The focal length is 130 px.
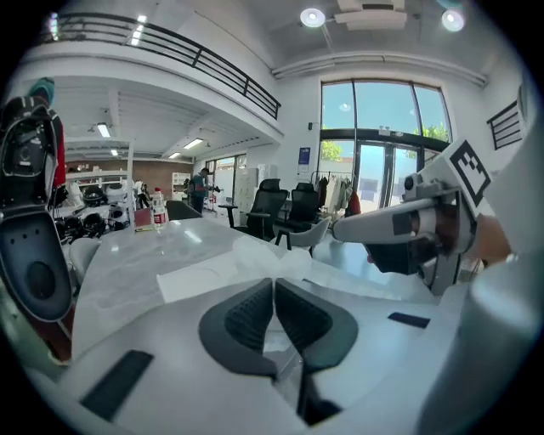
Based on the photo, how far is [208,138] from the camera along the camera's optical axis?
3484 mm

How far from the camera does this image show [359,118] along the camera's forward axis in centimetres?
234.9

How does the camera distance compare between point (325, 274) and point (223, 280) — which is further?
point (325, 274)

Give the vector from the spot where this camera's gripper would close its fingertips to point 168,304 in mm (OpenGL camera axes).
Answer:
(-158, -75, -25)

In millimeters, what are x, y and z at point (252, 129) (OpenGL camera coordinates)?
(-434, 2011, -2595)

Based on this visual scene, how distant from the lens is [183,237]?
1.740ft

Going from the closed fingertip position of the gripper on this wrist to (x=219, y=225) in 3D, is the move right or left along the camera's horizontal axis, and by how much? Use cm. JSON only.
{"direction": "left", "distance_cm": 32.9}

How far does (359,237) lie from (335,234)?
0.088 feet

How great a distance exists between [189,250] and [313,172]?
3191mm

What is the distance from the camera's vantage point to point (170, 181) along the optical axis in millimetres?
4527

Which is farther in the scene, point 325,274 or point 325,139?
point 325,139

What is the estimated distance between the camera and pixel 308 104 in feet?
8.998

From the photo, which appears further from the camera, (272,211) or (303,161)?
(303,161)

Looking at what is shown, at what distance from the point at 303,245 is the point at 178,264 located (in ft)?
3.016

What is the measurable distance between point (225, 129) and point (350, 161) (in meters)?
3.394

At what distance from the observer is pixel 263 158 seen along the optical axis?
3745 mm

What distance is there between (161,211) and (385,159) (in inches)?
153.80

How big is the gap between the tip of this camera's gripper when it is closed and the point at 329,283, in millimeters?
304

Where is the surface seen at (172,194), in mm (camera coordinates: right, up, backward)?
(-4257, 986, -4691)

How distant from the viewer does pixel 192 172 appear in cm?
511.7

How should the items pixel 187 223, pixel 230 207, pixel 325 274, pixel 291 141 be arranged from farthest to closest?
pixel 291 141 → pixel 230 207 → pixel 187 223 → pixel 325 274

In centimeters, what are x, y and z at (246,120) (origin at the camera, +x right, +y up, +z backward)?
(-52.5, 198.4, -223.3)

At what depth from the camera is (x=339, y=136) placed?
2.689 meters

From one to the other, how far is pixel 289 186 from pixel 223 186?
112.82 inches

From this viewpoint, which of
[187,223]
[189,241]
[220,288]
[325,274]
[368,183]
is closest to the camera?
[220,288]

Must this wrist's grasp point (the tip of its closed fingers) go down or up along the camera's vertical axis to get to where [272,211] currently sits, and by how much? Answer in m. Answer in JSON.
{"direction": "up", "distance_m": 0.110}

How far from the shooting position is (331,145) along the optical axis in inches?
113.43
